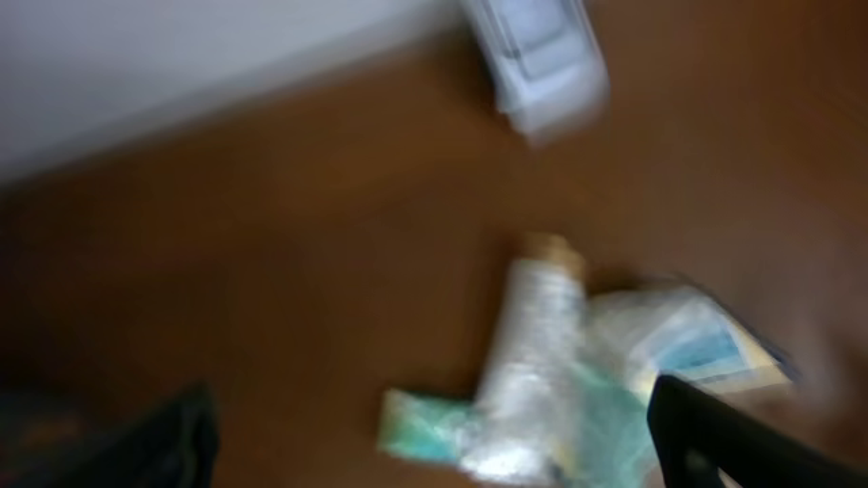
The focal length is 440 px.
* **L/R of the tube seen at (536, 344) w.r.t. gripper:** right
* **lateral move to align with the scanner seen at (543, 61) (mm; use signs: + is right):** +95
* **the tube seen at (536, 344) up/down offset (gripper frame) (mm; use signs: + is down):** +173
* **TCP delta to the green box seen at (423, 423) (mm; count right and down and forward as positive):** [-10, +246, +213]
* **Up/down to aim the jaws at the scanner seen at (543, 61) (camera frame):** up
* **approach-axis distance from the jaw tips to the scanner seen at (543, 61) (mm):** 351
